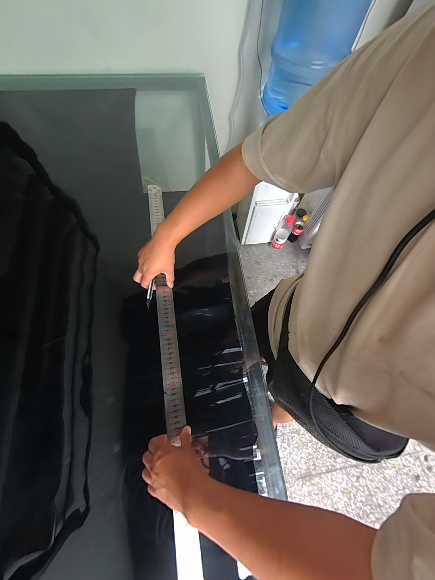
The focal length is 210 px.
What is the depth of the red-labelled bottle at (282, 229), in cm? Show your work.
Endpoints: (293, 214), (273, 248)
Actual span: about 25.9 cm
Span in pixels = sqrt((293 - 273)^2 + (248 - 214)^2) = 39 px
Depth = focal length * actual span / span in pixels = 210 * 25.9 / 39 = 139.5 cm
